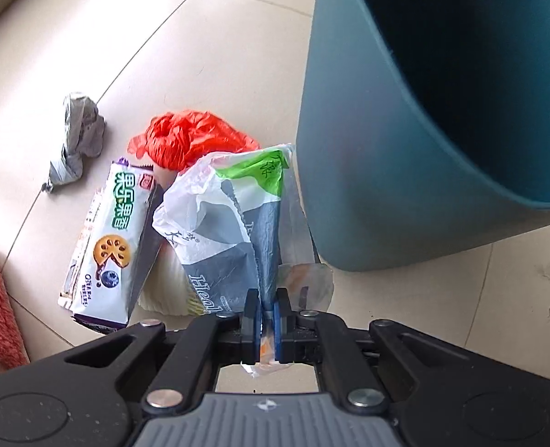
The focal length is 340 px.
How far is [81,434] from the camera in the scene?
0.044 m

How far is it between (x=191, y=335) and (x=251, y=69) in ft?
1.447

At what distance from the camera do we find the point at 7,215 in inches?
14.72

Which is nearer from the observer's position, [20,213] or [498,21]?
[498,21]

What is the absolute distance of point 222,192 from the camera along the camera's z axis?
0.421ft

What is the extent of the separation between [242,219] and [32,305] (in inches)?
15.24

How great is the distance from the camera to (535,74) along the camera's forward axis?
8.75 inches

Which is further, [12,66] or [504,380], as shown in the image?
[12,66]

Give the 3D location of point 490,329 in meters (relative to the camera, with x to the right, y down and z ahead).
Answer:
(0.290, 0.144, 0.375)

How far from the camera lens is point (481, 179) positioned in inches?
3.95

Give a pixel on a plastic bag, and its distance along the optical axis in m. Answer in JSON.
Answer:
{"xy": [223, 222], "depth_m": 0.131}

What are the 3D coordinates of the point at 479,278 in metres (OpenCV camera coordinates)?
(0.275, 0.075, 0.393)

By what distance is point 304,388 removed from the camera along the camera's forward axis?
0.351 meters

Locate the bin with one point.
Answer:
(362, 166)

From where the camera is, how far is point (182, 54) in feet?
1.487

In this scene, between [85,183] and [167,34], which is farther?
[167,34]

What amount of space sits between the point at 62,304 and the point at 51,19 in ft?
1.777

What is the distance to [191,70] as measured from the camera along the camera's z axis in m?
0.446

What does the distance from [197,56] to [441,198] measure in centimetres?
44.3
